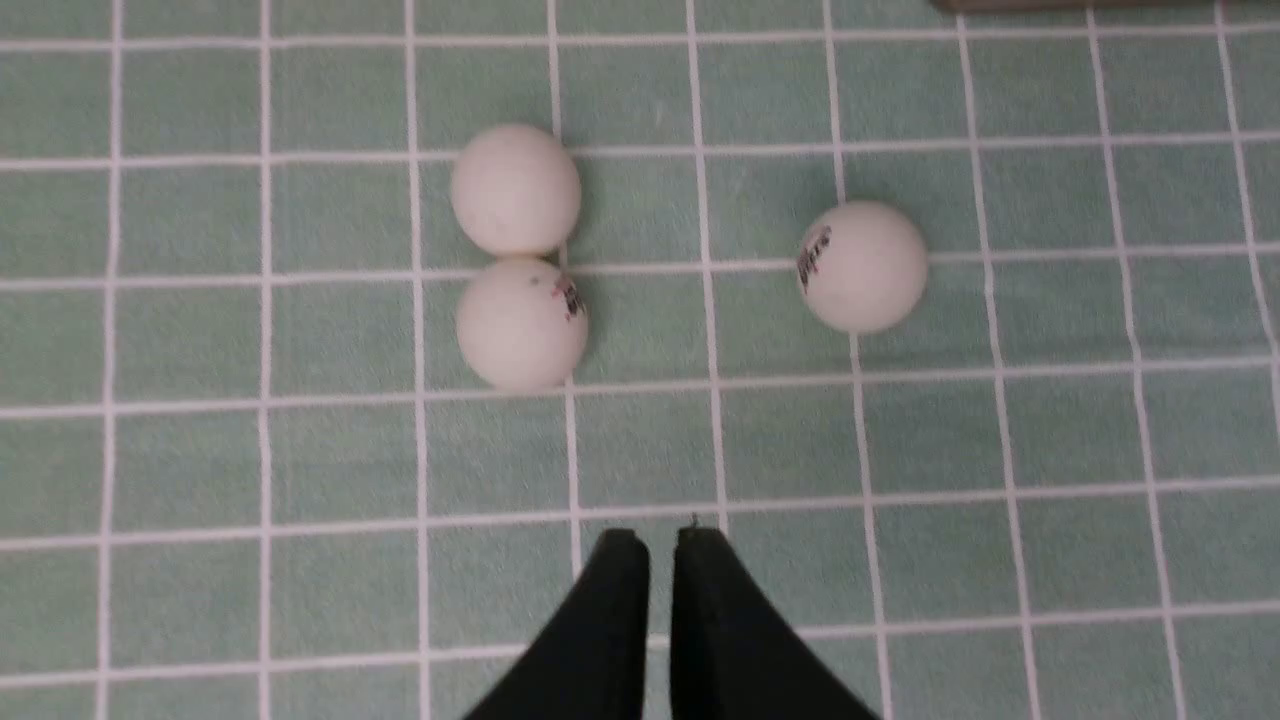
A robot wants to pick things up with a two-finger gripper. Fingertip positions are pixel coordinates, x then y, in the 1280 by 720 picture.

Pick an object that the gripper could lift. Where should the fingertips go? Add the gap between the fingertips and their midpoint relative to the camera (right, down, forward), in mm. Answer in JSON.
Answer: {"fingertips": [[785, 209], [911, 353]], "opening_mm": 62, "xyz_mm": [66, -30, 294]}

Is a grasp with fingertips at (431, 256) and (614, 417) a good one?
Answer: Yes

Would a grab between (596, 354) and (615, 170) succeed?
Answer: No

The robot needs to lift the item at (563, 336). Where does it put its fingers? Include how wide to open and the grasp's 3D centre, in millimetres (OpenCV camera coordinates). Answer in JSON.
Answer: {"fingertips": [[432, 367], [615, 302]], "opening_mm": 61, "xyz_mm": [-38, -12, 285]}

